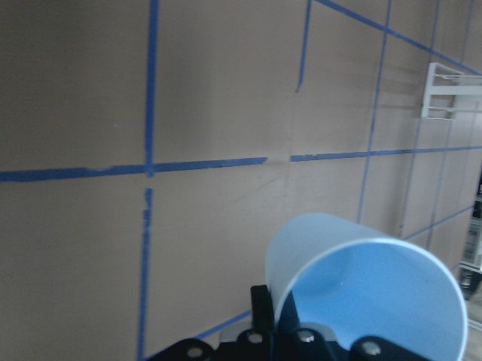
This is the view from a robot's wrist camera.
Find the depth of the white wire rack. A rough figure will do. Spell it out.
Nine hundred three millimetres
